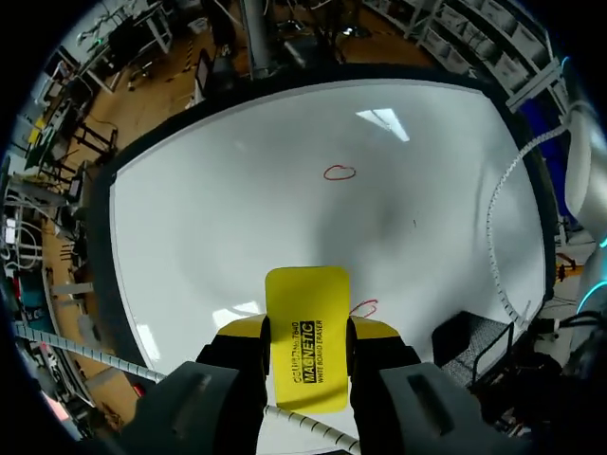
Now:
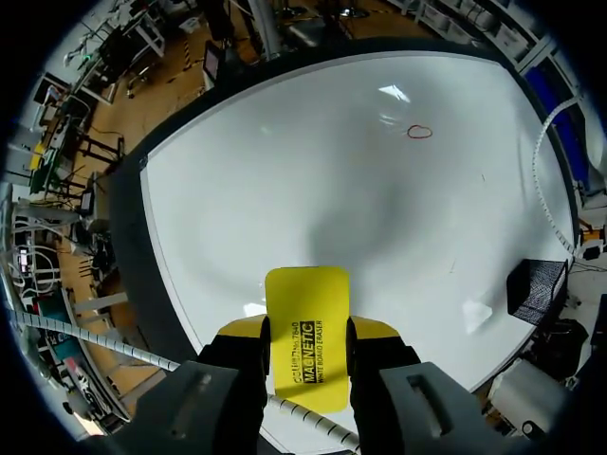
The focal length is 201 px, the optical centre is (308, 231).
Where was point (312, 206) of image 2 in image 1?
[220, 241]
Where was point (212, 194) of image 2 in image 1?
[154, 219]
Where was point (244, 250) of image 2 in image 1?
[170, 269]
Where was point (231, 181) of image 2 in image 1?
[167, 210]
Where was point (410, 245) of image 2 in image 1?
hidden
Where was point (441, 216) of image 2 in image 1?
[347, 263]
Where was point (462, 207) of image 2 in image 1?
[377, 254]
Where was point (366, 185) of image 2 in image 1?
[269, 227]
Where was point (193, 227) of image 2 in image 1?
[139, 244]
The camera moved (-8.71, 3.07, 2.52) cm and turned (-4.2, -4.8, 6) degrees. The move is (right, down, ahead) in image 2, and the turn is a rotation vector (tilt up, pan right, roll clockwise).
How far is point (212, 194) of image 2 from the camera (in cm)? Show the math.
In image 1: (154, 219)
Lens distortion: too large to triangulate
Depth ~ 21.1 cm
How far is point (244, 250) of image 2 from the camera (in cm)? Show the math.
In image 1: (170, 269)
Lens distortion: too large to triangulate
Depth ~ 20.6 cm
